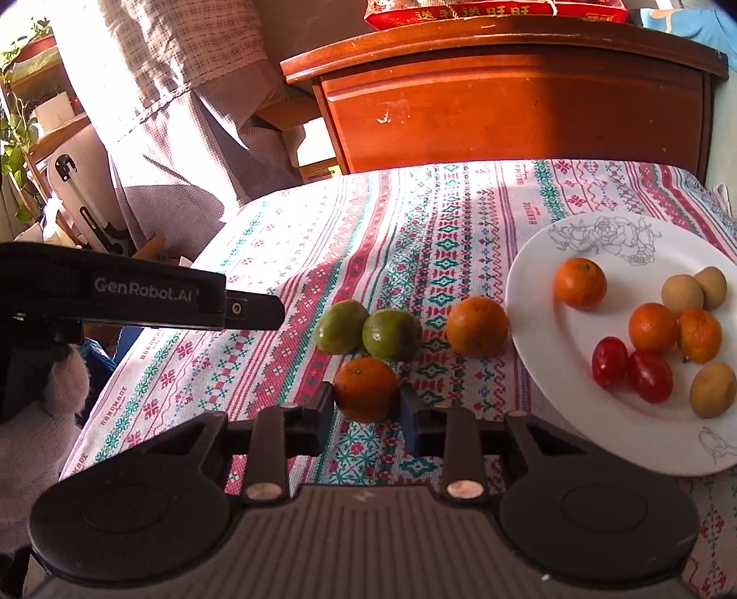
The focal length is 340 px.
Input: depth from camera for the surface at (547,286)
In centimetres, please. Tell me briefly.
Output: The z-distance from the camera to the surface at (547,286) is 18.6 centimetres.
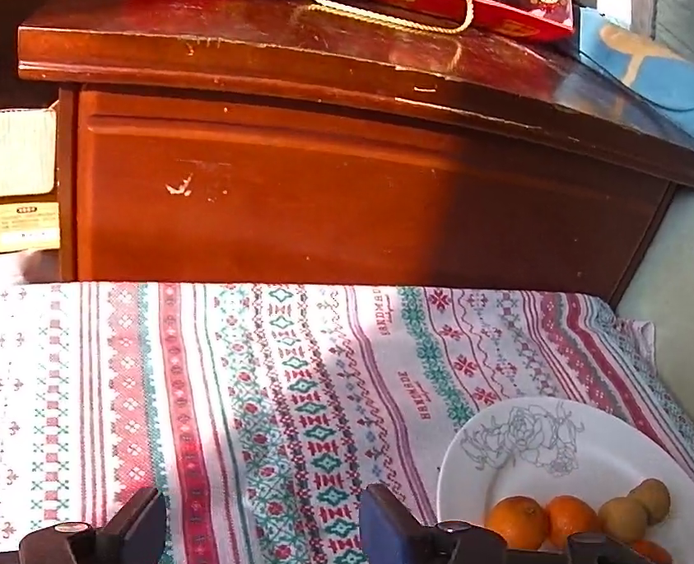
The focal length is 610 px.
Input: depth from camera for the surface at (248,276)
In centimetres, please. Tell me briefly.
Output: The z-distance from the camera to the surface at (248,276) is 40.5 centimetres.
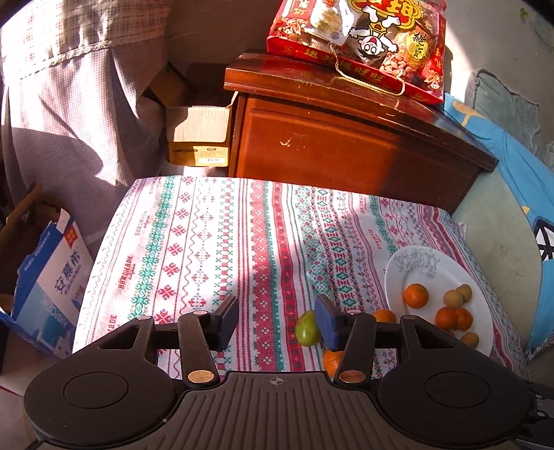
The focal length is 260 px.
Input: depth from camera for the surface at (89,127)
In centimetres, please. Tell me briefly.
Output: The z-distance from the camera to the surface at (89,127) is 32.4 centimetres.
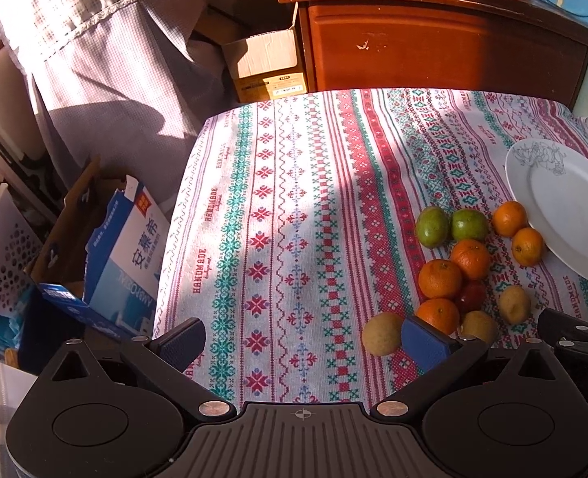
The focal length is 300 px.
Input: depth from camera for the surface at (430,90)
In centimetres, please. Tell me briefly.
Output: The z-distance from the camera to the surface at (430,90) is 33.6 centimetres.
